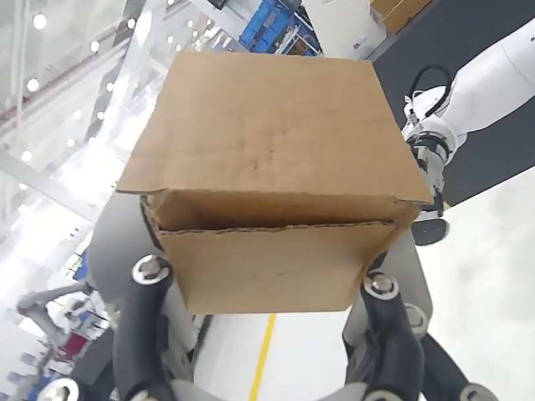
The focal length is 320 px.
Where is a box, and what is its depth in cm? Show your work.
Location: (274, 173)
Edge pixels: (119, 183), (424, 183)
Span in the image = 424 - 119 = 305 px
Real span: about 8.2 cm
Distance = focal length * real span / span in the image = 320 * 8.2 / 305 = 8.6 cm
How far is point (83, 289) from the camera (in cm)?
315.3
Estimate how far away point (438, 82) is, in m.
1.041
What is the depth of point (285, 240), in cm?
9.5
